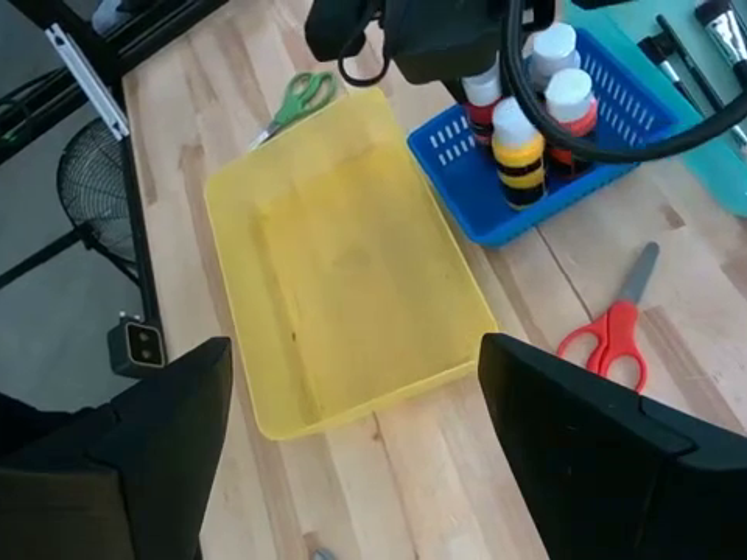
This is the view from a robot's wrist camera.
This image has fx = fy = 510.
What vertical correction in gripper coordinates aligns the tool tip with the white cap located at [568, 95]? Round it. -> 5 centimetres up
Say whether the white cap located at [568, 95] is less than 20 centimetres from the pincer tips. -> no
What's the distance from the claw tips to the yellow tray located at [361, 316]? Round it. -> 33 centimetres
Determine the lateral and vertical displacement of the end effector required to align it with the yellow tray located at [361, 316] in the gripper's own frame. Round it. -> 3 centimetres to the right, 13 centimetres down
